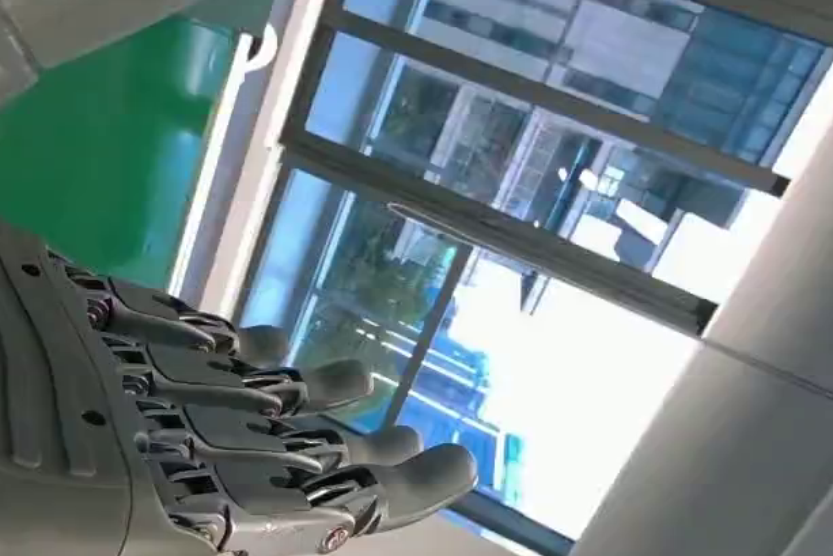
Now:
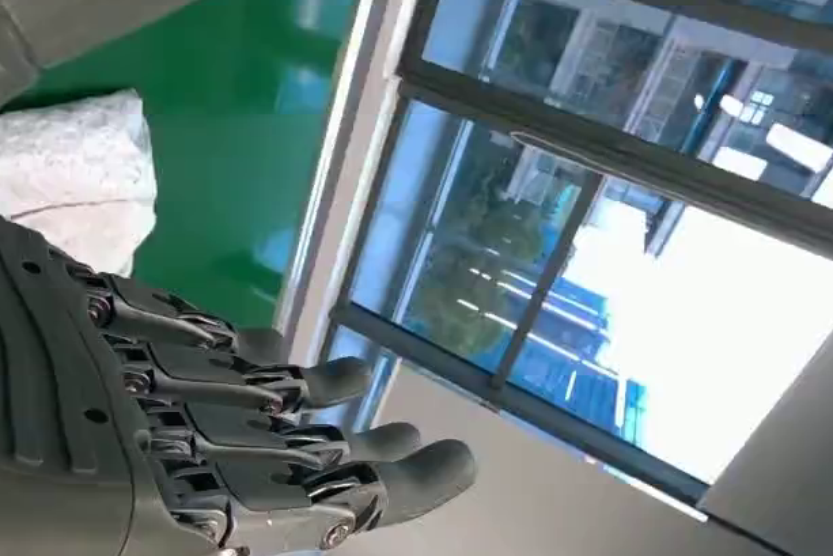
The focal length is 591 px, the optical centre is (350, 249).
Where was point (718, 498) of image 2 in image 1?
[587, 549]
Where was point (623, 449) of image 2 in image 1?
[496, 508]
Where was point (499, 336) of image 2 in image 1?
[384, 395]
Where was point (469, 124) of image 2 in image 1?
[351, 193]
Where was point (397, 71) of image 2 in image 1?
[280, 140]
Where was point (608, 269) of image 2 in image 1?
[488, 326]
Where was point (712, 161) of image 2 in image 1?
[572, 235]
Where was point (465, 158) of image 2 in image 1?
[350, 221]
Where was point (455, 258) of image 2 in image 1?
[341, 319]
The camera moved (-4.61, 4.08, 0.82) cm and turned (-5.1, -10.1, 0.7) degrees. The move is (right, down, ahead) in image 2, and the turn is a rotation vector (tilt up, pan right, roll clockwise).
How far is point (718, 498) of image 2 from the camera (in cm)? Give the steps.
Match in image 1: (587, 549)
Lens distortion: small
With the camera's turn undone = (587, 549) rotated by (5.1, 10.1, -0.7) degrees = (709, 506)
Parallax in x = 709 - 718 = -9 px, too small to triangulate
Estimated depth ≈ 270.1 cm
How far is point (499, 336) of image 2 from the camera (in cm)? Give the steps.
Match in image 1: (384, 395)
Lens distortion: small
With the camera's turn undone = (384, 395) rotated by (5.1, 10.1, -0.7) degrees = (491, 342)
Parallax in x = 491 - 499 = -8 px, too small to triangulate
Estimated depth ≈ 318.6 cm
